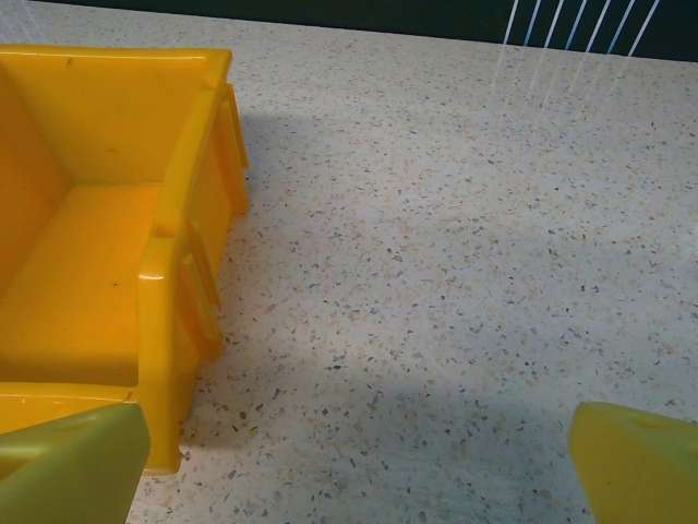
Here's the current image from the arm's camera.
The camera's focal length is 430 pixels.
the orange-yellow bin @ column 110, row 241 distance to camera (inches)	9
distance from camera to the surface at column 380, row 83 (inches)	14
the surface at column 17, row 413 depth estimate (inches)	5
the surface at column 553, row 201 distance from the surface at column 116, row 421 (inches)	10
